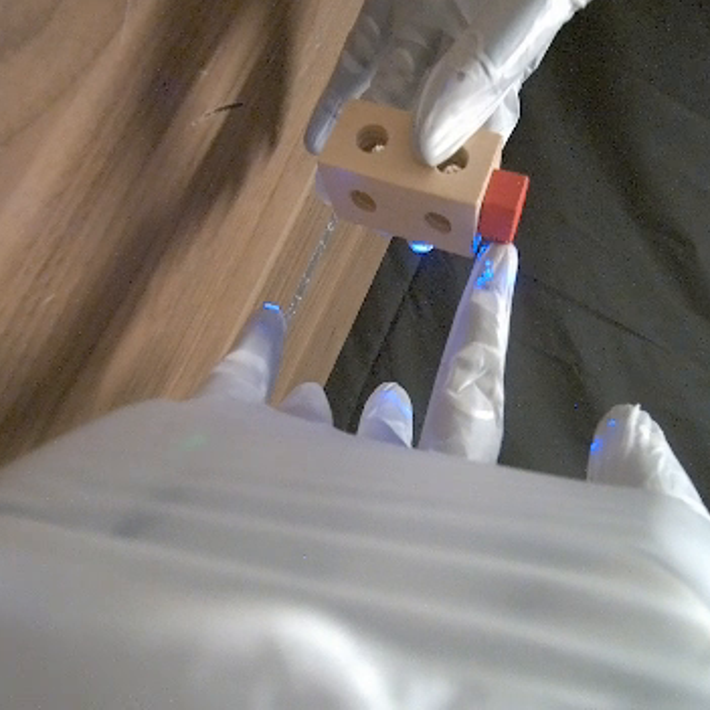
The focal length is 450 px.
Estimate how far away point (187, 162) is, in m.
0.21
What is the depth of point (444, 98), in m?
0.15
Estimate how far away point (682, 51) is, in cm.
79.4
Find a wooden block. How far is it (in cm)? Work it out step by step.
Position in the image: (407, 197)
Edges: (323, 149), (483, 195)
Apparent size = √((483 − 323)² + (195 − 149)²) = 166 px
Physical size ≈ 5.9 cm
Distance from the camera = focal length × physical size / apparent size = 450 × 5.9 / 166 = 16.0 cm
